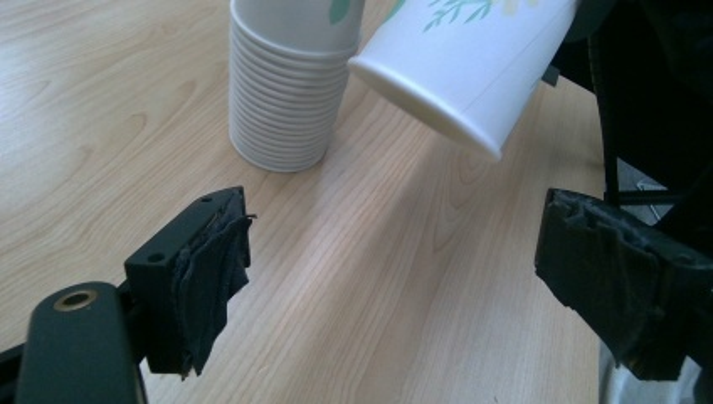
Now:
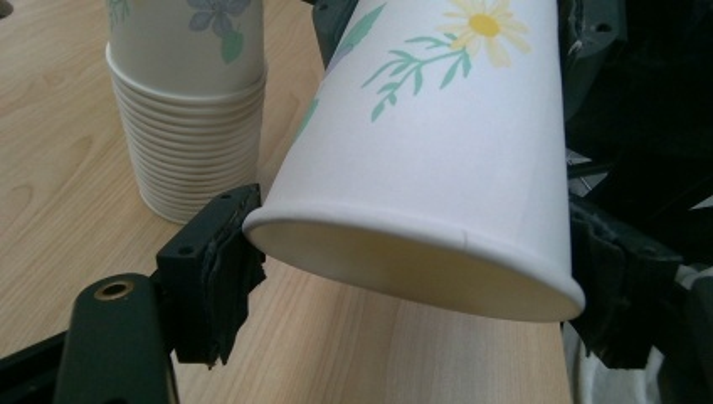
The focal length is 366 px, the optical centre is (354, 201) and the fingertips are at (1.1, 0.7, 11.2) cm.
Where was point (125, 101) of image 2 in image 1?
[237, 47]
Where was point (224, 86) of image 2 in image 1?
[325, 44]
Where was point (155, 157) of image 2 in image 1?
[252, 101]
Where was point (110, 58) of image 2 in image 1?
[233, 7]
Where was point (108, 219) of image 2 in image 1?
[201, 152]
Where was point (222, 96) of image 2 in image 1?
[322, 54]
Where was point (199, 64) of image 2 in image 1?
[308, 21]
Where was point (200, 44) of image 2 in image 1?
[313, 3]
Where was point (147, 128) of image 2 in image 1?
[251, 74]
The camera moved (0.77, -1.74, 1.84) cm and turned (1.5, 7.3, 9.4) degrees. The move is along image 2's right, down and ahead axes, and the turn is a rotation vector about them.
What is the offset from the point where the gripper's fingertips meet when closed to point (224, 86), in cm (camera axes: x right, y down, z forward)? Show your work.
Match in image 1: (325, 44)
Lens distortion: small
With the camera's turn undone = (325, 44) rotated by (-1.5, -7.3, -9.4) degrees = (253, 63)
Parallax in x = 253 − 224 = 29 px
Pixels from centre = 253 − 354 = -101 px
Depth = (focal length × move right − pixels from centre × move ahead) / parallax = (366 × 0.77 − (-101) × 1.84) / 29 = (281.82 − (-185.84)) / 29 = 467.66 / 29 = 16.1 cm
Right of the camera = (x − centre x) × depth / focal length = (224 − 354) × 16.1 / 366 = -5.7 cm
Down from the camera = (y − centre y) × depth / focal length = (86 − 201) × 16.1 / 366 = -5.1 cm
Offset = (right, down, depth) − fingertips = (-5.7, -5.1, 16.1) − (1.1, 0.7, 11.2) = (-6.8, -5.8, 4.9) cm
Would the fingertips close on that exact spot? no
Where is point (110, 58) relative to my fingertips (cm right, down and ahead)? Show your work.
Match in image 1: (233, 7)
Lens distortion: small
With the camera's turn undone = (233, 7) rotated by (-1.5, -7.3, -9.4) degrees = (149, 35)
Parallax in x = 149 − 110 = 39 px
Pixels from centre = 149 − 354 = -205 px
Depth = (focal length × move right − pixels from centre × move ahead) / parallax = (366 × 0.77 − (-205) × 1.84) / 39 = (281.82 − (-377.2)) / 39 = 659.02 / 39 = 16.9 cm
Right of the camera ≈ -11.4 cm
Down from the camera ≈ -6.7 cm
Offset = (right, down, depth) − fingertips = (-11.4, -6.7, 16.9) − (1.1, 0.7, 11.2) = (-12.5, -7.4, 5.7) cm
Would the fingertips close on that exact spot? no
